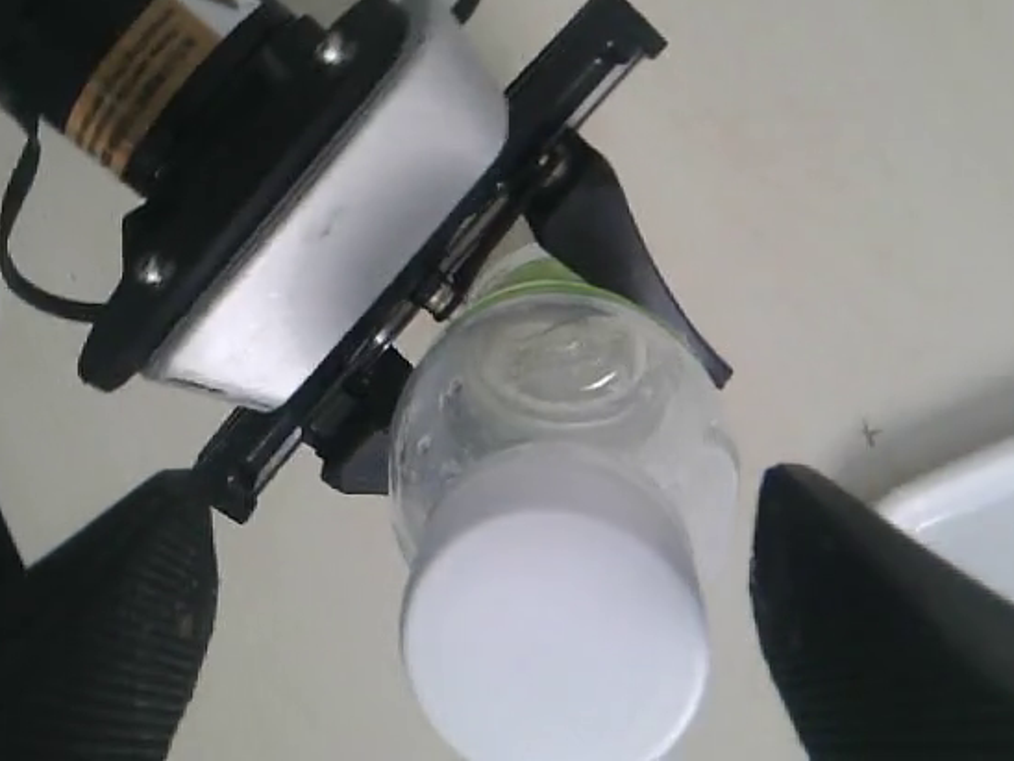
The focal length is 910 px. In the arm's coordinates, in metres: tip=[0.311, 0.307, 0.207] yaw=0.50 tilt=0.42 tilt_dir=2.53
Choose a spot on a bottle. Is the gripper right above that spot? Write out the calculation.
Bottle: pixel (563, 465)
Where the gripper would land: (488, 537)
Error right in the picture ~ 0.009 m
Error up in the picture ~ 0.009 m
Picture right, in the arm's axes = (cos(yaw), sin(yaw)) = (cos(0.50), sin(0.50)) = (0.878, 0.479)
Picture up, in the arm's axes = (-sin(yaw), cos(yaw)) = (-0.479, 0.878)
Move = error right * picture right + error up * picture up = 0.009 * (0.878, 0.479) + 0.009 * (-0.479, 0.878) = (0.004, 0.012) m
Target = tip + move = (0.311, 0.307) + (0.004, 0.012) = (0.315, 0.319) m
Length of the move = sqrt(0.004**2 + 0.012**2) = 0.013 m
Lined up (within 0.02 m)? 0.013 < 0.02, so yes
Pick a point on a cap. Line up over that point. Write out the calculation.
Cap: pixel (556, 641)
Where the gripper would land: (488, 537)
Error right in the picture ~ 0.010 m
Error up in the picture ~ -0.011 m
Picture right, in the arm's axes = (cos(yaw), sin(yaw)) = (cos(0.50), sin(0.50)) = (0.878, 0.479)
Picture up, in the arm's axes = (-sin(yaw), cos(yaw)) = (-0.479, 0.878)
Move = error right * picture right + error up * picture up = 0.010 * (0.878, 0.479) + (-0.011) * (-0.479, 0.878) = (0.014, -0.005) m
Target = tip + move = (0.311, 0.307) + (0.014, -0.005) = (0.325, 0.302) m
Length of the move = sqrt(0.014**2 + (-0.005)**2) = 0.015 m
Lined up to begin with (within 0.02 m)? 0.015 < 0.02, so yes
